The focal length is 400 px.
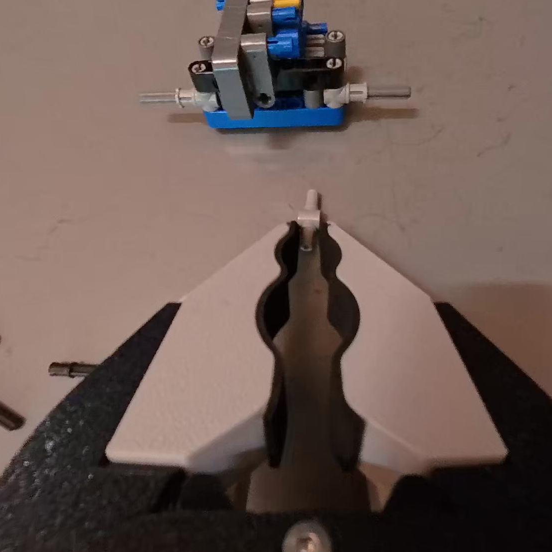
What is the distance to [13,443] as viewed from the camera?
0.153m

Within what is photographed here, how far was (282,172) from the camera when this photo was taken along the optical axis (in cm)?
16.1

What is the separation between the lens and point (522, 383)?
7.3 cm

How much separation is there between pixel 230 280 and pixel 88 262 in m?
0.086

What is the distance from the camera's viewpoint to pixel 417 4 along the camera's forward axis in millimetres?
169

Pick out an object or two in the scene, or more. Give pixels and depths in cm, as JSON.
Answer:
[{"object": "tiny grey pin", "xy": [310, 213], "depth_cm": 15.0}, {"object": "model", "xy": [267, 65], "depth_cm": 13.1}, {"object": "table", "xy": [532, 8], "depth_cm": 15.9}]

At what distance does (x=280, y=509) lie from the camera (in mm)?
132

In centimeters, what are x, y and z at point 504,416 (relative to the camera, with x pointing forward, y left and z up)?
(6.7, -4.0, -2.4)

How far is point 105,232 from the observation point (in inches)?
6.62

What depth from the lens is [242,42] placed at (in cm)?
12.8

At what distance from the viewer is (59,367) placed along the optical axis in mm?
152

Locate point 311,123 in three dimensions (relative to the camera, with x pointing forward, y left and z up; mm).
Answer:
(157, -15, 60)
